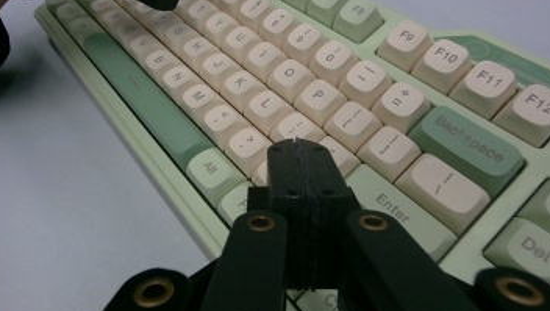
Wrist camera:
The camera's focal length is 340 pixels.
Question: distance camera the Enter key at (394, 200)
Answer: 12.1 centimetres

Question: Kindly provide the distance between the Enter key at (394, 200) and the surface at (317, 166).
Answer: 5.2 centimetres

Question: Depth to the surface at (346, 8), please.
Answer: 16.3 centimetres

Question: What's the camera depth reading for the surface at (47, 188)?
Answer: 18.1 centimetres

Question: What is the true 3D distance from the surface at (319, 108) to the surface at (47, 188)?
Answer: 15.2 centimetres

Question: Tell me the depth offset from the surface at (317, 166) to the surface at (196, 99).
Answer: 7.7 centimetres

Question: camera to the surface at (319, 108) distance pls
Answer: 14.5 centimetres

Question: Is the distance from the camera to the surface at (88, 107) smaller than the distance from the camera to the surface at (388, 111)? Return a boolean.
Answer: false

